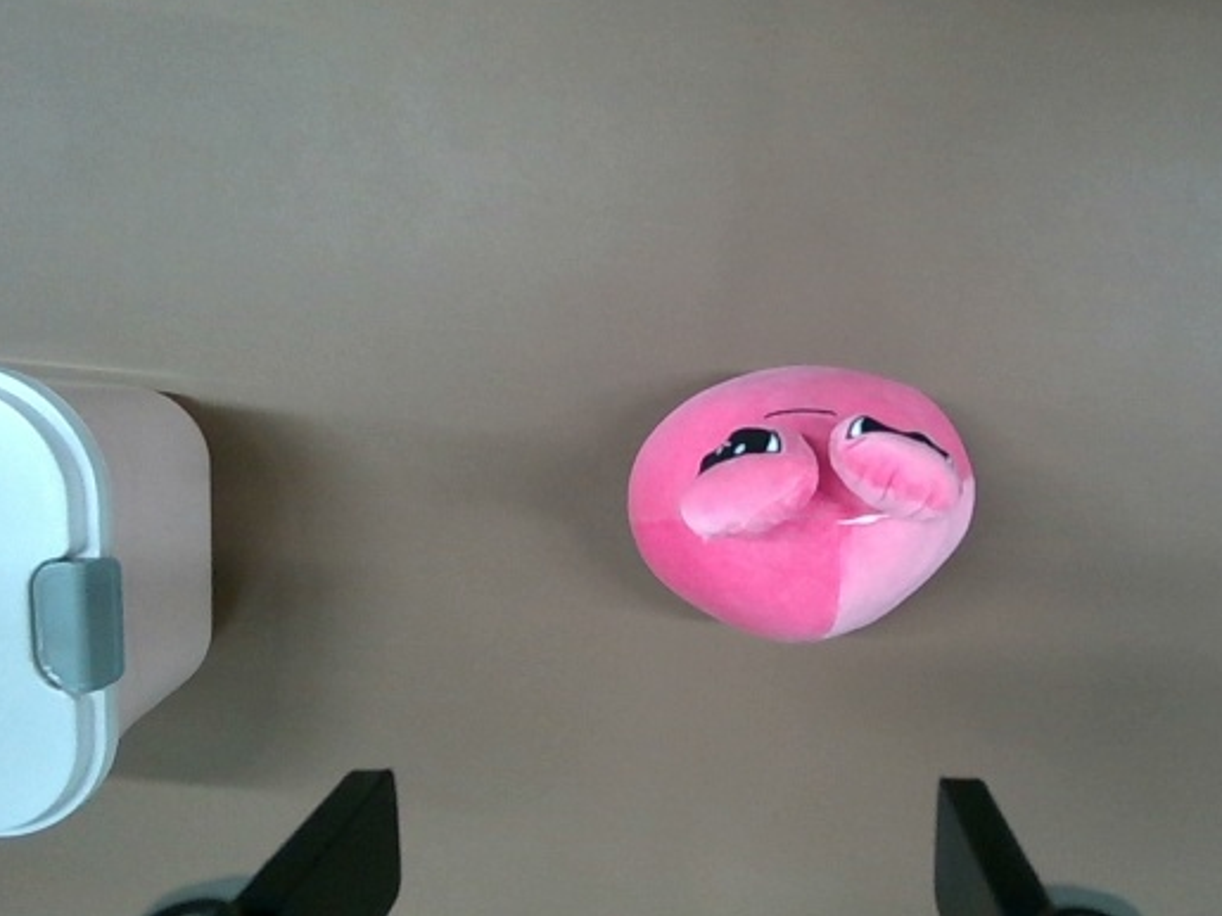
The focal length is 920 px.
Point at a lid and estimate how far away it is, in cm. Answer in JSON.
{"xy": [48, 630], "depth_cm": 41.3}
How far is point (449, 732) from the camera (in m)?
0.604
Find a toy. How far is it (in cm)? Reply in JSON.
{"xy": [803, 497], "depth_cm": 38.5}
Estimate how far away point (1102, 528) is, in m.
0.572
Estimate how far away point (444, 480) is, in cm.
57.6
